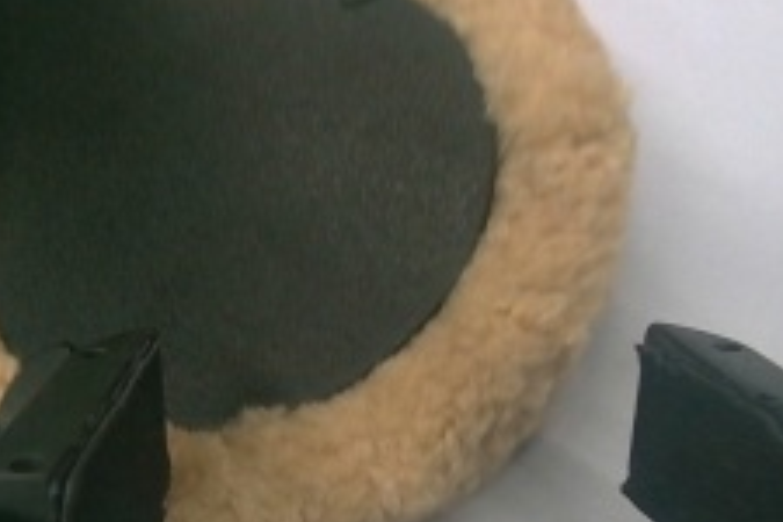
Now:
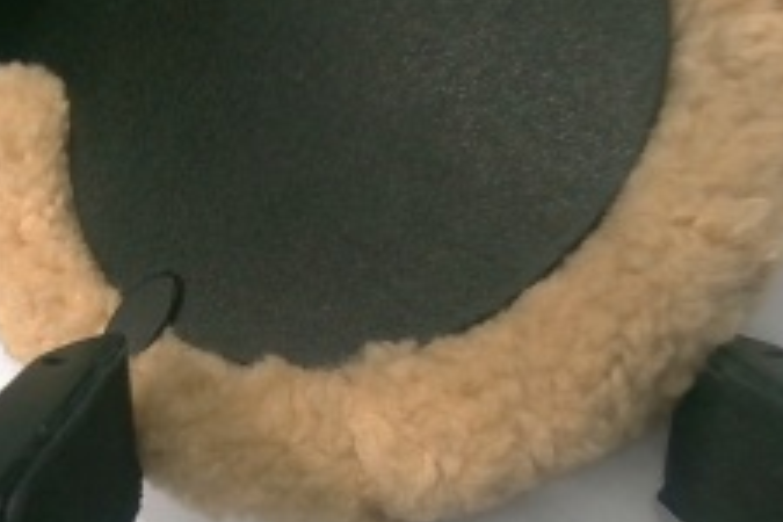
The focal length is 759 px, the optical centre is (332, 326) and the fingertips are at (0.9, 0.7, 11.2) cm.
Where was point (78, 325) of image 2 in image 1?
out of view
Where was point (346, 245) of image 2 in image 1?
[227, 323]
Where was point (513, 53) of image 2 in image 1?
[371, 167]
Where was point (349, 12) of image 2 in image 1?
[236, 122]
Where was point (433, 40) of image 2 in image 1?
[305, 150]
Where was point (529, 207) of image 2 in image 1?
[382, 295]
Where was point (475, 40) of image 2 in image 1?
[340, 153]
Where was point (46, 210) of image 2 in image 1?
out of view
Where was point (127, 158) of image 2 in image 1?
[29, 238]
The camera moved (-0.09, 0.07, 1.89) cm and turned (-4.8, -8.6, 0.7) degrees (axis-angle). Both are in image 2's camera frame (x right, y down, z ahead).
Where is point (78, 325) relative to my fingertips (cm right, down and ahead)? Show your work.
In image 1: out of view, so can't triangulate
Depth by eye ~ 10.2 cm
Right of the camera = (x - centre x) * depth / focal length = (78 - 332) * 10.2 / 759 = -3.4 cm
Down from the camera = (y - centre y) * depth / focal length = (325 - 326) * 10.2 / 759 = 0.0 cm
From the fingertips = (right, down, depth) - fingertips = (-3.4, 0.0, 10.2) - (0.9, 0.7, 11.2) = (-4.3, -0.7, -1.0) cm
Between the fingers? maybe
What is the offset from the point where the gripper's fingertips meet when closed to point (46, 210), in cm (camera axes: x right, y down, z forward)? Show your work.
In image 1: out of view, so can't triangulate
Depth by eye ~ 11.1 cm
Right of the camera = (x - centre x) * depth / focal length = (46 - 332) * 11.1 / 759 = -4.2 cm
Down from the camera = (y - centre y) * depth / focal length = (210 - 326) * 11.1 / 759 = -1.7 cm
From the fingertips = (right, down, depth) - fingertips = (-4.2, -1.7, 11.1) - (0.9, 0.7, 11.2) = (-5.1, -2.4, -0.1) cm
Between the fingers? no
